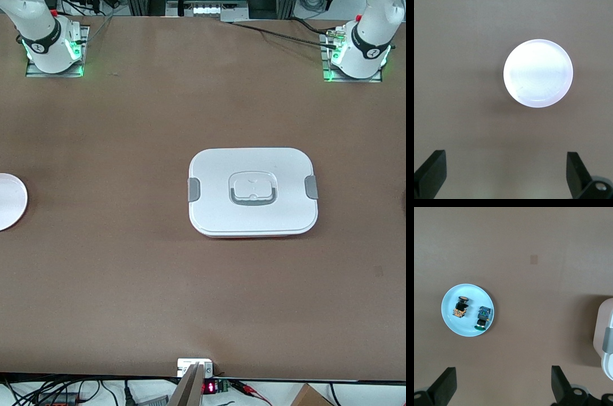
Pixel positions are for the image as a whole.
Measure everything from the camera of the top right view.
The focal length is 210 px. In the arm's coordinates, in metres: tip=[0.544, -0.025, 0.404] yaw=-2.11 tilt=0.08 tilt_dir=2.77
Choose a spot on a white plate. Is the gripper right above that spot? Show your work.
White plate: pixel (538, 73)
Spot straight below the gripper: (514, 75)
Error right in the image ≈ 0.067 m
Error up in the image ≈ 0.003 m
Image right, in the arm's axes = (cos(yaw), sin(yaw)) = (cos(-2.11), sin(-2.11)) = (-0.513, -0.858)
Image up, in the arm's axes = (-sin(yaw), cos(yaw)) = (0.858, -0.513)
Move = error right · image right + error up · image up = 0.067 · (-0.513, -0.858) + 0.003 · (0.858, -0.513) = (-0.032, -0.059) m
Goal = tip + move = (0.544, -0.025) + (-0.032, -0.059) = (0.512, -0.084) m
Length of the move = √((-0.032)² + (-0.059)²) = 0.067 m
Lined up (within 0.02 m)? 0.067 ≥ 0.02, so no
